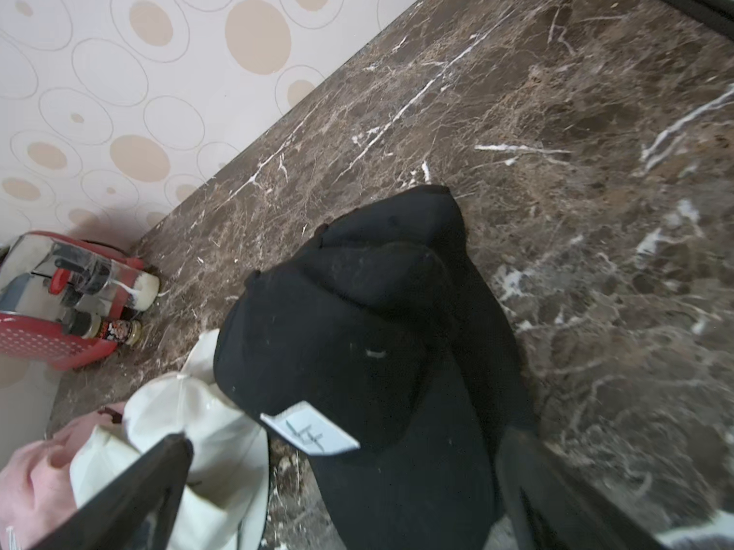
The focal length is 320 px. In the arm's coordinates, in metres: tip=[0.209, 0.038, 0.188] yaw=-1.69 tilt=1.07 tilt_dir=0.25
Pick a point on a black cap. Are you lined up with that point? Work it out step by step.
Black cap: at (340, 331)
Going straight down, the gripper lands at: (474, 452)
Offset right in the image ≈ -0.037 m
Offset up in the image ≈ 0.053 m
Image right, in the arm's axes = (cos(yaw), sin(yaw)) = (cos(-1.69), sin(-1.69)) = (-0.119, -0.993)
Image up, in the arm's axes = (-sin(yaw), cos(yaw)) = (0.993, -0.119)
Move = offset right × image right + offset up × image up = -0.037 × (-0.119, -0.993) + 0.053 × (0.993, -0.119) = (0.057, 0.030) m
Target = tip + move = (0.209, 0.038) + (0.057, 0.030) = (0.266, 0.068) m
Length of the move = √(0.057² + 0.030²) = 0.064 m
Lined up (within 0.02 m)? 0.064 ≥ 0.02, so no
